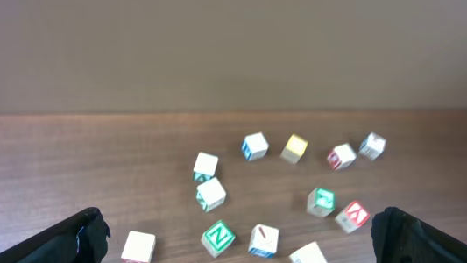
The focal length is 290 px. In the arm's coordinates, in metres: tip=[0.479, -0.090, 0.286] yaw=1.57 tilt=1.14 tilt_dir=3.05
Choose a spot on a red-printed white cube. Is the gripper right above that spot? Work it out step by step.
Red-printed white cube: at (353, 216)
Where the gripper would land: below the image
Gap right in the image ≈ 0.217 m
Gap up in the image ≈ 0.116 m
Image right, in the arm's axes = (cos(yaw), sin(yaw)) = (cos(1.57), sin(1.57)) = (0.001, 1.000)
Image up, in the arm's axes = (-sin(yaw), cos(yaw)) = (-1.000, 0.001)
Move = gap right × image right + gap up × image up = 0.217 × (0.001, 1.000) + 0.116 × (-1.000, 0.001) = (-0.116, 0.217) m
New position = tip + move = (0.479, -0.090) + (-0.116, 0.217) = (0.363, 0.127) m
Distance to move = √((-0.116)² + 0.217²) = 0.246 m
Lined up (within 0.02 m)? 0.246 ≥ 0.02, so no
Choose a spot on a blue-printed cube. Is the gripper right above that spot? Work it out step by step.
Blue-printed cube: at (254, 145)
Where the gripper would land: below the image
Gap right in the image ≈ 0.071 m
Gap up in the image ≈ 0.217 m
Image right, in the arm's axes = (cos(yaw), sin(yaw)) = (cos(1.57), sin(1.57)) = (0.001, 1.000)
Image up, in the arm's axes = (-sin(yaw), cos(yaw)) = (-1.000, 0.001)
Move = gap right × image right + gap up × image up = 0.071 × (0.001, 1.000) + 0.217 × (-1.000, 0.001) = (-0.217, 0.071) m
New position = tip + move = (0.479, -0.090) + (-0.217, 0.071) = (0.262, -0.019) m
Distance to move = √((-0.217)² + 0.071²) = 0.228 m
Lined up (within 0.02 m)? 0.228 ≥ 0.02, so no
